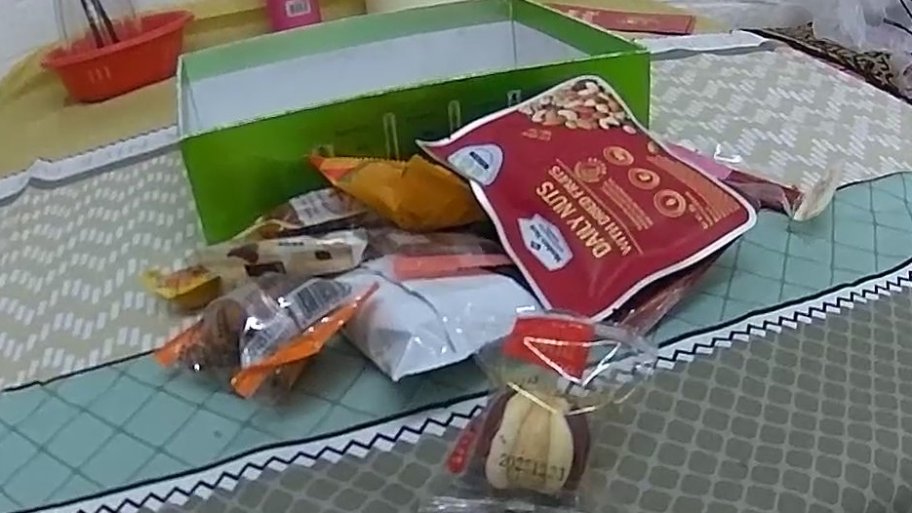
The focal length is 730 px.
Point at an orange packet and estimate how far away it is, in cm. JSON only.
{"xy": [311, 337], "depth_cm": 27.0}
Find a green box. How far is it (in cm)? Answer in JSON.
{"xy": [305, 113], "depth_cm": 36.8}
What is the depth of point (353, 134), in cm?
38.1
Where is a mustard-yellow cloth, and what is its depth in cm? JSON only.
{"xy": [24, 122], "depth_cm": 73.2}
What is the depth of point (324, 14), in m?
0.872
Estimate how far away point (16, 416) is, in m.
0.307
